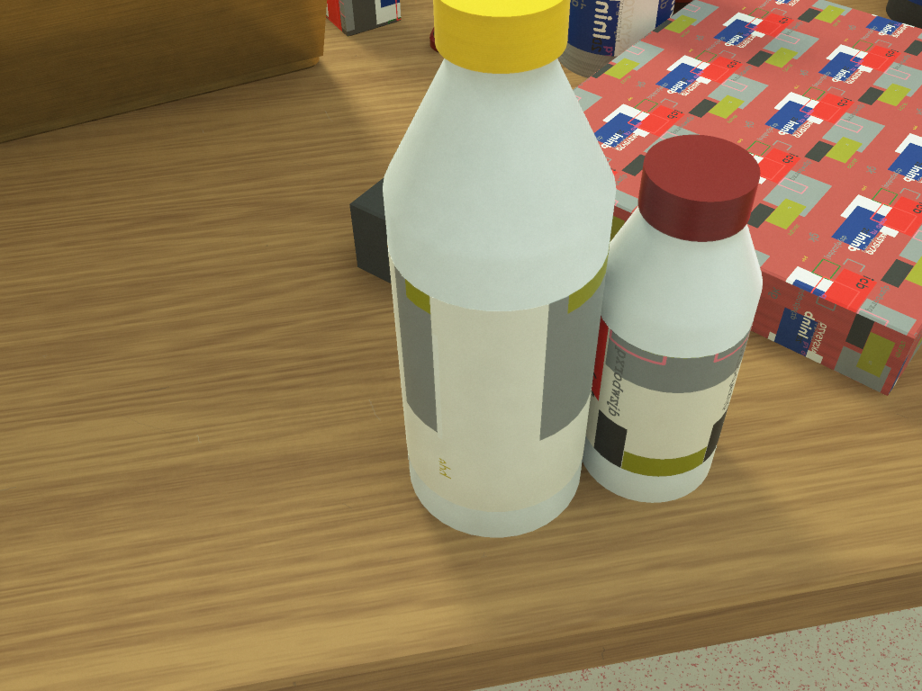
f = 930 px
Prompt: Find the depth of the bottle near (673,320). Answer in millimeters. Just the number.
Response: 255

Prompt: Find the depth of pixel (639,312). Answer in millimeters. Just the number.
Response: 258

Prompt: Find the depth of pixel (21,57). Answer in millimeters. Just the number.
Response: 421

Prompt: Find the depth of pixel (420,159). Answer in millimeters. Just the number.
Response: 222

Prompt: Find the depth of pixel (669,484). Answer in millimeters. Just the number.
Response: 308

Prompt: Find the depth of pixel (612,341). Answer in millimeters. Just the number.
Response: 273

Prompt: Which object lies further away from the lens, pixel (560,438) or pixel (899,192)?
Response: pixel (899,192)

